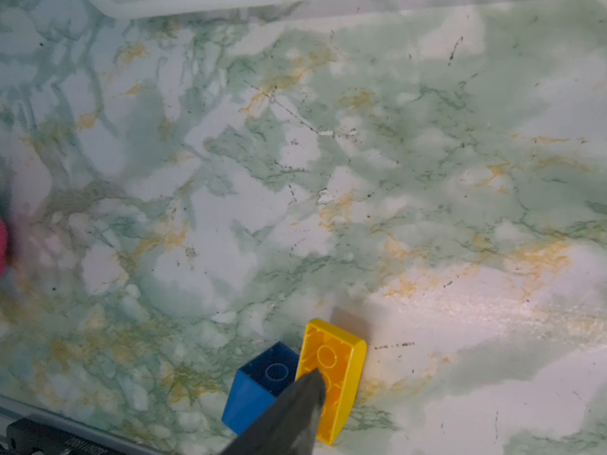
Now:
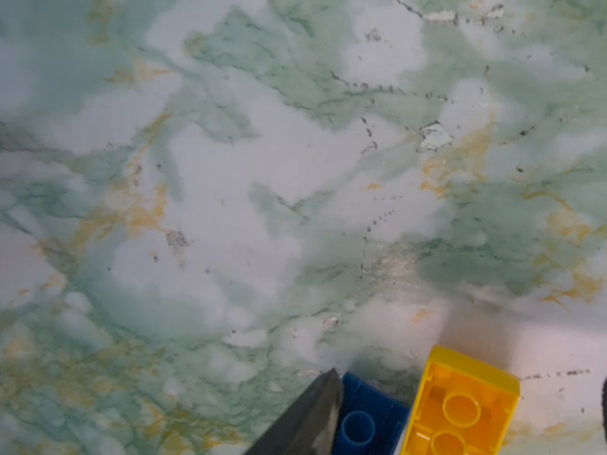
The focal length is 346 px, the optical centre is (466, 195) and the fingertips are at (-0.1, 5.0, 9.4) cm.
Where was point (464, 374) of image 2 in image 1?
[327, 333]
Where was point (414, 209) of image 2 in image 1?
[315, 237]
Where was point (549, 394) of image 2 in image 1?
[393, 359]
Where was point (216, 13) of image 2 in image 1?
[220, 128]
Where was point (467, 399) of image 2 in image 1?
[329, 349]
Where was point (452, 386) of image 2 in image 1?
[321, 341]
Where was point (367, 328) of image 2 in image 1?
[291, 311]
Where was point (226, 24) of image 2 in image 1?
[224, 134]
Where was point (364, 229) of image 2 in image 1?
[289, 249]
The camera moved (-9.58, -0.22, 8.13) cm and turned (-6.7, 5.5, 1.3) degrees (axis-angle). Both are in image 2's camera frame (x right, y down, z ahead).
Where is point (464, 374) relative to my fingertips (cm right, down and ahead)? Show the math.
Same point in image 1: (327, 333)
Lens distortion: small
With the camera's turn undone = (327, 333) rotated by (6.7, -5.5, -1.3) degrees = (296, 296)
Parallax in x = 296 − 464 = -168 px
Pixels from centre = 296 − 466 = -170 px
Depth = (focal length × move right − pixels from centre × move ahead) ÷ parallax = (346 × (-9.58) − (-170) × 8.13) ÷ (-168) = (-3314.68 − (-1382.1)) ÷ (-168) = -1932.58 ÷ (-168) = 11.5 cm
Right of the camera ≈ -0.1 cm
Down from the camera ≈ 5.6 cm
From the fingertips = (right, down, depth) − fingertips = (-0.1, 5.6, 11.5) − (-0.1, 5.0, 9.4) = (0.0, 0.6, 2.1) cm
Would closing now pinch that exact spot? no
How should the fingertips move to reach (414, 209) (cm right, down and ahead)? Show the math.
Same point in image 1: (315, 237)
Lens distortion: small
With the camera's turn undone = (315, 237) rotated by (6.7, -5.5, -1.3) degrees = (276, 201)
Parallax in x = 276 − 414 = -138 px
Pixels from centre = 276 − 466 = -190 px
Depth = (focal length × move right − pixels from centre × move ahead) ÷ parallax = (346 × (-9.58) − (-190) × 8.13) ÷ (-138) = (-3314.68 − (-1544.7)) ÷ (-138) = -1769.98 ÷ (-138) = 12.8 cm
Right of the camera = (x − centre x) × depth ÷ focal length = (414 − 466) × 12.8 ÷ 346 = -1.9 cm
Down from the camera = (y − centre y) × depth ÷ focal length = (209 − 195) × 12.8 ÷ 346 = 0.5 cm
From the fingertips = (right, down, depth) − fingertips = (-1.9, 0.5, 12.8) − (-0.1, 5.0, 9.4) = (-1.8, -4.5, 3.4) cm
Would closing now pinch that exact spot? no
